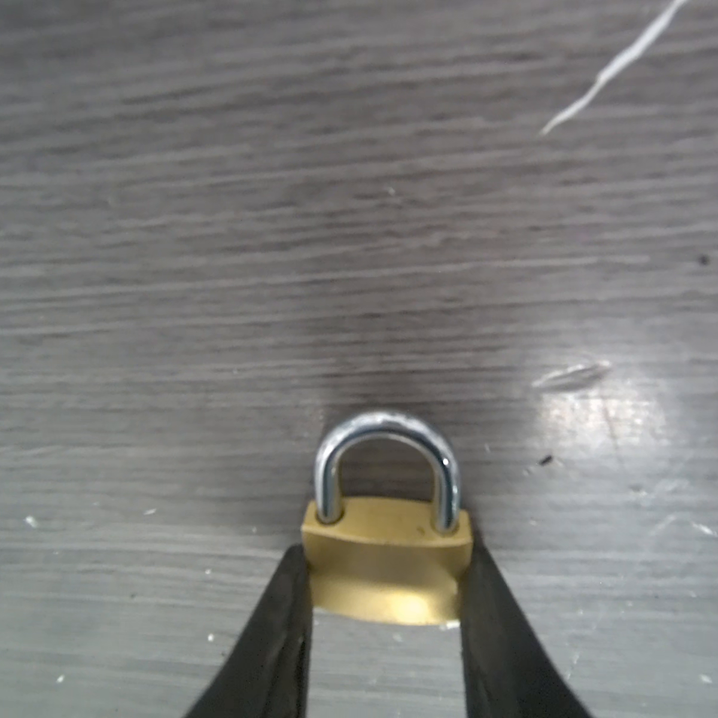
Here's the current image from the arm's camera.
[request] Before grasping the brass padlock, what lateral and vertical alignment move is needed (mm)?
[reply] Shift it 1 millimeter right and 15 millimeters up.
